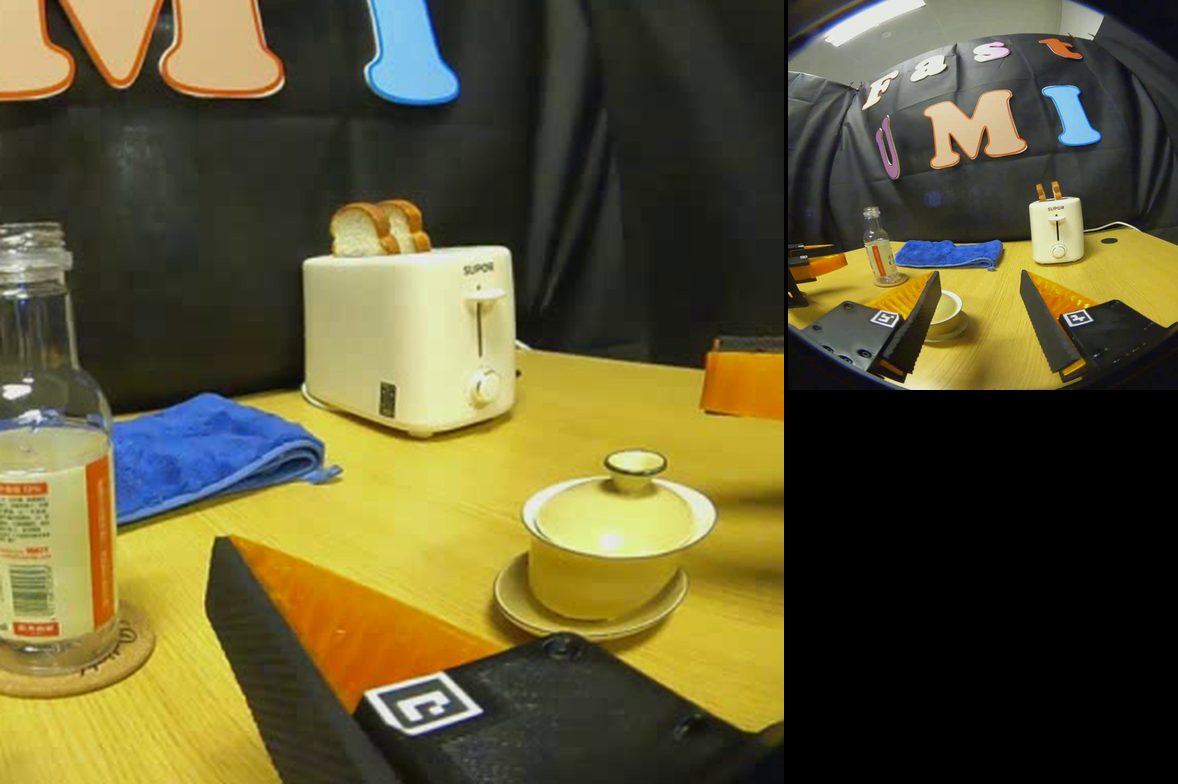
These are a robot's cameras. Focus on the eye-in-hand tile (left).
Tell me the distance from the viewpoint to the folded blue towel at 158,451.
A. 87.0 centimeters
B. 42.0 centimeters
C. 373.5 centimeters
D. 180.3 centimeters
B. 42.0 centimeters
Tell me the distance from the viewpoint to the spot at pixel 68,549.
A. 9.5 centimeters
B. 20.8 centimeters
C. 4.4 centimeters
B. 20.8 centimeters
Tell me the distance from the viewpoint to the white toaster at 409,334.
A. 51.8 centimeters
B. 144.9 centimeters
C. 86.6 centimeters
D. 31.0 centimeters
A. 51.8 centimeters
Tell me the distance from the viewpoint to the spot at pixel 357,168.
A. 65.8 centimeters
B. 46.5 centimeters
A. 65.8 centimeters
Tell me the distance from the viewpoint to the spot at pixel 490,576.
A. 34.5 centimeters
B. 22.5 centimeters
A. 34.5 centimeters
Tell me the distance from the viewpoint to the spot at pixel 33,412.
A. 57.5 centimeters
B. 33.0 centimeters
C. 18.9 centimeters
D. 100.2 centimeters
C. 18.9 centimeters
